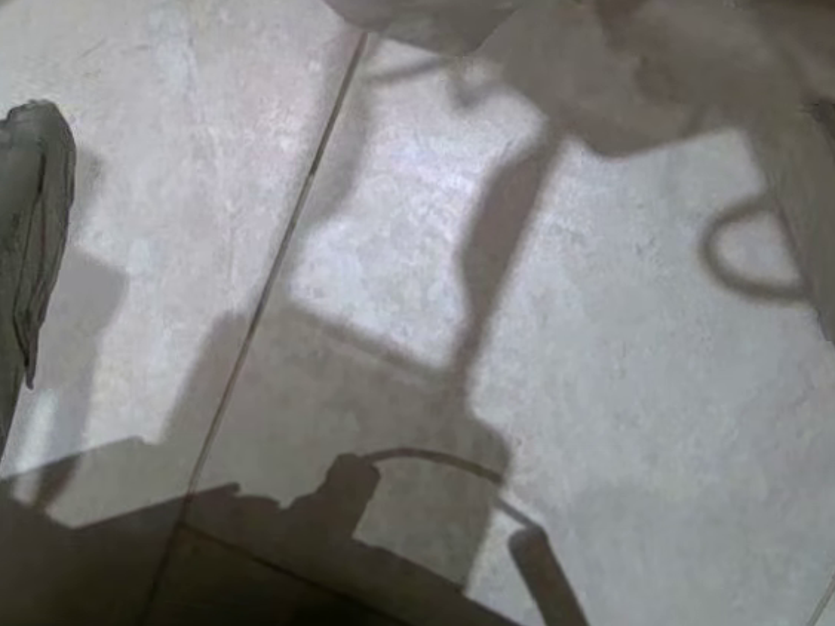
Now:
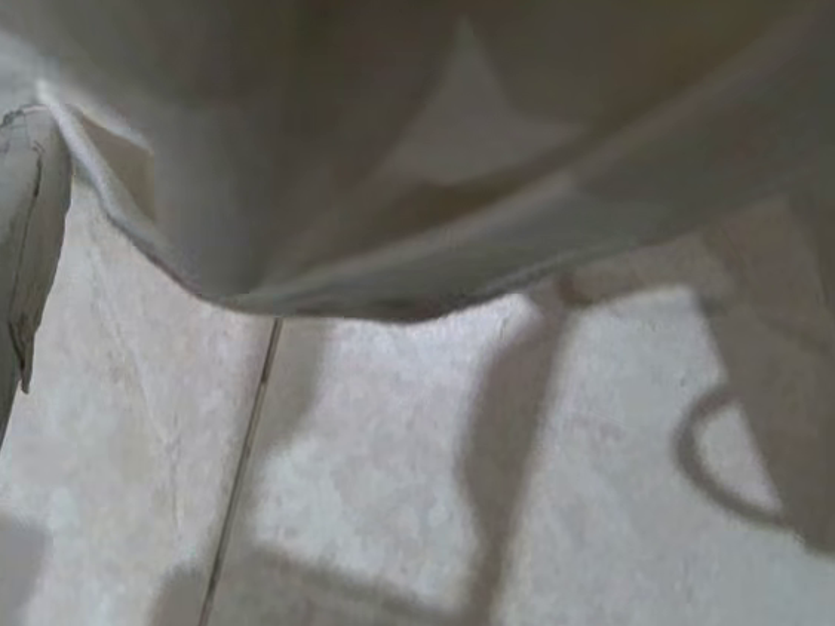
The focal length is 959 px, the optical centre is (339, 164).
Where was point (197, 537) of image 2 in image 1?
[245, 290]
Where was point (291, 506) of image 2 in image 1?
[321, 272]
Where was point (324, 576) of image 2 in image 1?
[341, 330]
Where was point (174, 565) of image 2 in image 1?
[224, 311]
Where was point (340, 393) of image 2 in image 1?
[371, 186]
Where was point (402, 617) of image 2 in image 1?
[398, 369]
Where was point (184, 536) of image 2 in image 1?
[235, 288]
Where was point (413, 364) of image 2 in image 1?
[432, 170]
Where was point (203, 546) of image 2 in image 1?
[249, 297]
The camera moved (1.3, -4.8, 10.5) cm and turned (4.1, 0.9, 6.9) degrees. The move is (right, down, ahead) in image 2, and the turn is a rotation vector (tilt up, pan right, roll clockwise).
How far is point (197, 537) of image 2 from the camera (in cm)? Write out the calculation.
Match in image 1: (245, 290)
Lens distortion: small
Without the rotation = (245, 290) rotated by (-4.1, -0.9, -6.9) degrees = (249, 372)
Parallax in y = 372 − 537 = -165 px
Pixels from centre = 372 − 164 = 208 px
Depth = (focal length × move down − pixels from centre × move ahead) / parallax = (959 × (-4.8) − 208 × 10.5) / (-165) = (-4603.2 − 2184) / (-165) = -6787.2 / (-165) = 41.1 cm
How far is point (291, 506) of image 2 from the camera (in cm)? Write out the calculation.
Match in image 1: (321, 272)
Lens distortion: small
Without the rotation = (321, 272) rotated by (-4.1, -0.9, -6.9) degrees = (323, 344)
Parallax in y = 344 − 506 = -162 px
Pixels from centre = 344 − 164 = 180 px
Depth = (focal length × move down − pixels from centre × move ahead) / parallax = (959 × (-4.8) − 180 × 10.5) / (-162) = (-4603.2 − 1890) / (-162) = -6493.2 / (-162) = 40.1 cm
